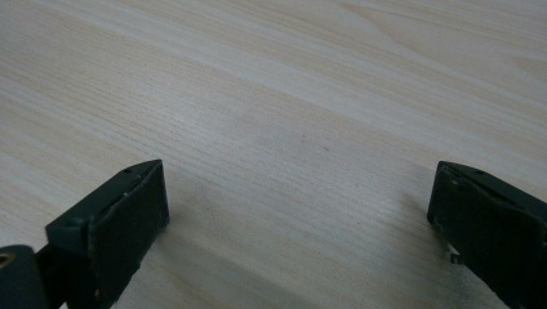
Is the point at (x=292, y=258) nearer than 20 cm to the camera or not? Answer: yes
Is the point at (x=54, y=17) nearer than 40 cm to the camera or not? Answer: yes
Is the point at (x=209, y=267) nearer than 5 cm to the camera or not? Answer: no
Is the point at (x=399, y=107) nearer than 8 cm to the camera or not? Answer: no
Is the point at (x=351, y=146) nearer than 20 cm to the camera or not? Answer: yes
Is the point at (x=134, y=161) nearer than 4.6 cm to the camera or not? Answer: no
